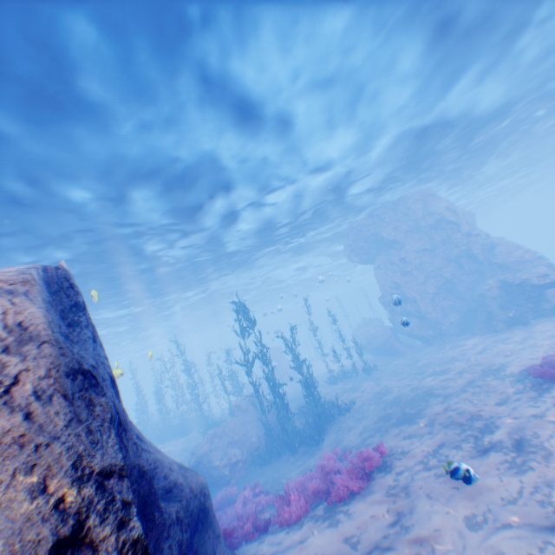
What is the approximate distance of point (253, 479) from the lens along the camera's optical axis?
44.4ft

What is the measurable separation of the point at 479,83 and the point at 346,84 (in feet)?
27.7

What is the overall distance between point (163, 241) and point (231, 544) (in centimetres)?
1559

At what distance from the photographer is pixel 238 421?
693 inches

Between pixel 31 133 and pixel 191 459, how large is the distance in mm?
16479

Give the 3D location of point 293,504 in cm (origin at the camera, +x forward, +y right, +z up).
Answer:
(724, 42, -592)

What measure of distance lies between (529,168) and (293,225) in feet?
98.7

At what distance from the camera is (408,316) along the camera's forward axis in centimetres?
2312

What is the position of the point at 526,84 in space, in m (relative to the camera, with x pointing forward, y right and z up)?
(15.95, 14.33, 11.09)

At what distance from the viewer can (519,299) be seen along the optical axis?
16.6 m

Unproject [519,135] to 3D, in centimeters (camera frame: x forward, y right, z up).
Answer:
(2228, 1946, 1138)

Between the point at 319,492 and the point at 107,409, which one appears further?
the point at 319,492

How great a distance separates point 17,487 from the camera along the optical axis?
167 cm

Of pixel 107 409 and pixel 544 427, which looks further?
pixel 544 427

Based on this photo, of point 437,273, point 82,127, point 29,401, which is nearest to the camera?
point 29,401

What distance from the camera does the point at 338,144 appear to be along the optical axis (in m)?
14.9

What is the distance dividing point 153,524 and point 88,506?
7.43ft

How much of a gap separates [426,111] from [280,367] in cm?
2746

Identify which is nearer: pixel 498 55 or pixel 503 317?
pixel 498 55

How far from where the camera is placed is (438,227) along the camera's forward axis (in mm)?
22859

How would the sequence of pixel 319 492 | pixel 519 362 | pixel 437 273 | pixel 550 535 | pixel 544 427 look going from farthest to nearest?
pixel 437 273 → pixel 519 362 → pixel 319 492 → pixel 544 427 → pixel 550 535

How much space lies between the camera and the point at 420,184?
2441 cm

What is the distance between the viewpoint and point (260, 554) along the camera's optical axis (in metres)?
5.80
